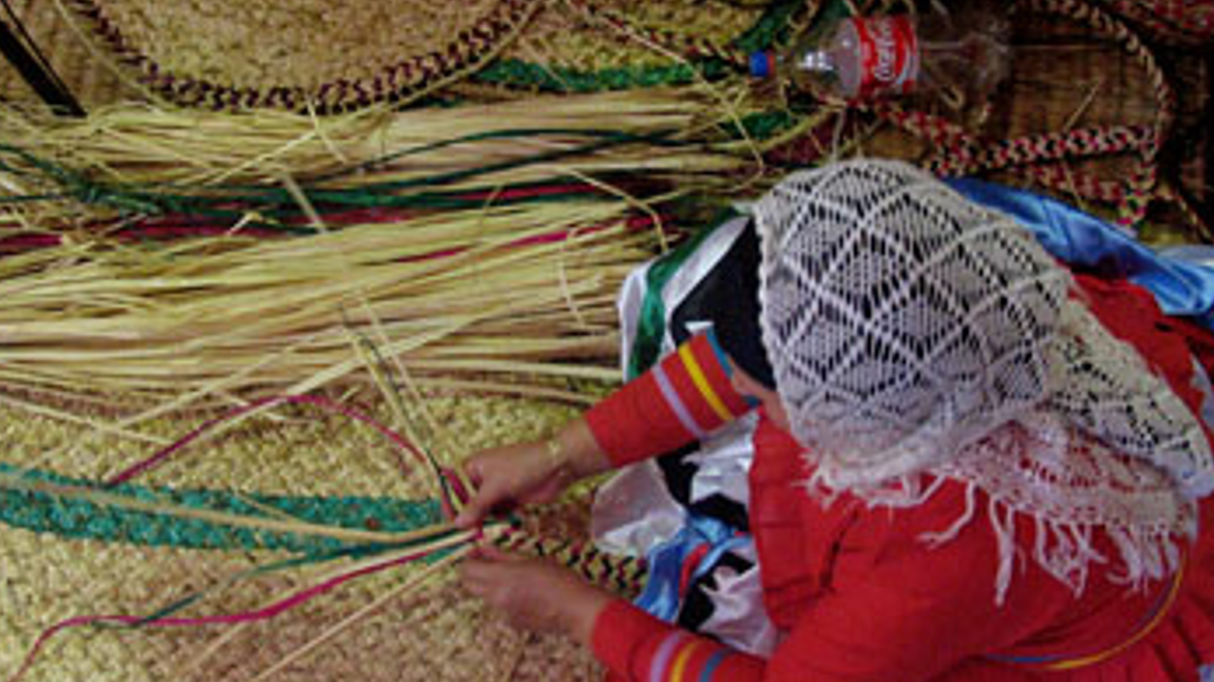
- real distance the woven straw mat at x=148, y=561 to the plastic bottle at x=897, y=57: 1.04 metres
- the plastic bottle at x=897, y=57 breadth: 0.09 metres
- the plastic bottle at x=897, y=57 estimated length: 0.32 metres
